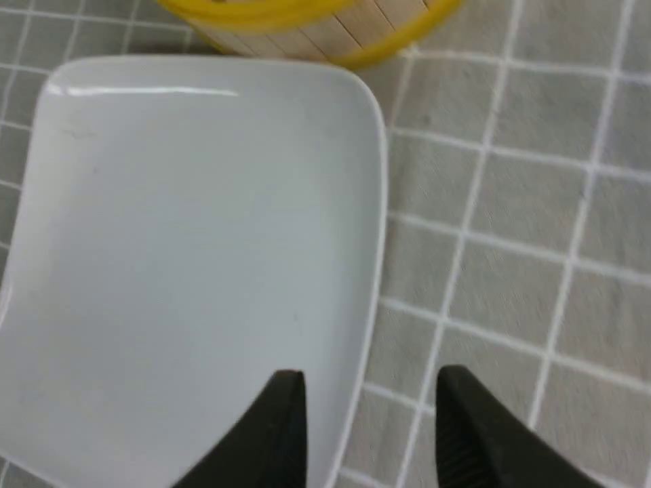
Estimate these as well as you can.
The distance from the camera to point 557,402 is 265 mm.
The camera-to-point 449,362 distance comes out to 288 mm.
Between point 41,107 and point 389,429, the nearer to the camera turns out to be point 389,429.
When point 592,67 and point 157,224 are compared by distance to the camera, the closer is point 592,67.
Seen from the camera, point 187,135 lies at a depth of 366 mm.
